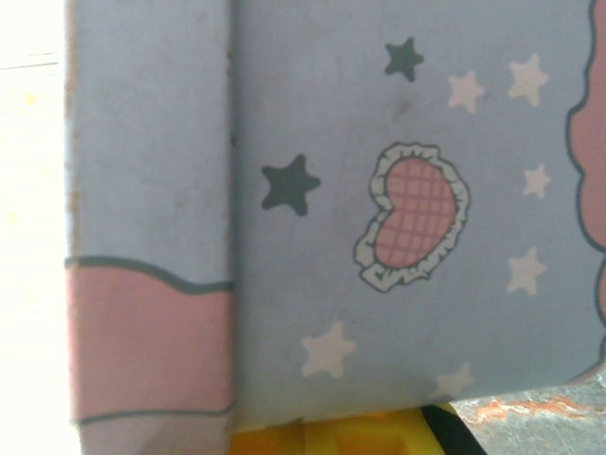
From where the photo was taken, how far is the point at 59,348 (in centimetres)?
62.5

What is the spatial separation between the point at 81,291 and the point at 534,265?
0.220 feet

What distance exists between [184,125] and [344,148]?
0.071ft

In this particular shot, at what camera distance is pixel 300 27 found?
0.161ft

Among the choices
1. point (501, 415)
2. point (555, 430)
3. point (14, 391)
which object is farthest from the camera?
point (14, 391)

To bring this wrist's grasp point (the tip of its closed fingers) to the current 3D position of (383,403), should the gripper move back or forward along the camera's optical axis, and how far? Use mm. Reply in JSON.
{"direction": "back", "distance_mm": 32}

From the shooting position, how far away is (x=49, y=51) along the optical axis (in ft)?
2.153

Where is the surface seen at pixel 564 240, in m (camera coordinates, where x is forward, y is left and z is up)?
(0.060, -0.042, -0.003)

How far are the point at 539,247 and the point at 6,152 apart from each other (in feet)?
2.717

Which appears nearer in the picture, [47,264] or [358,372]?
[358,372]

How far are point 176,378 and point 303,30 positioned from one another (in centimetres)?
5.0

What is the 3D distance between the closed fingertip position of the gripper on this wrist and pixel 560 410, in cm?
7.5

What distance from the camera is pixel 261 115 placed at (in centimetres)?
5.0

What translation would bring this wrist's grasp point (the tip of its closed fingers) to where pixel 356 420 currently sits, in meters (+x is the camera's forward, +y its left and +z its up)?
(-0.033, -0.008, 0.003)

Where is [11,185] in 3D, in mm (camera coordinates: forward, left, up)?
(642, 517, 68)

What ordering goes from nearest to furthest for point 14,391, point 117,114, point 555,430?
point 117,114, point 555,430, point 14,391

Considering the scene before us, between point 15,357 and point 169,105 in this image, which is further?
point 15,357

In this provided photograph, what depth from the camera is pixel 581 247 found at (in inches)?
2.36

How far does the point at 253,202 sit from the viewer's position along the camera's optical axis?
51 mm

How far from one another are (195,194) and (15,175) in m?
0.784

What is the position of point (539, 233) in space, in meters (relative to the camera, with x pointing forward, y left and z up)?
(0.060, -0.038, -0.002)

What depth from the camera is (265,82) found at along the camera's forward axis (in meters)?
0.049

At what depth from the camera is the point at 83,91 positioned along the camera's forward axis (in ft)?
0.139

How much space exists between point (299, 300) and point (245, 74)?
32mm

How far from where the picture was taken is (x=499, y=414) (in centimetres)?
13.0

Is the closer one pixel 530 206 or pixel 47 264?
pixel 530 206

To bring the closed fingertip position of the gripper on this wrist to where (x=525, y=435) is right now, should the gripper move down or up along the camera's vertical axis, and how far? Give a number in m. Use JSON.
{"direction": "down", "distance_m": 0.034}
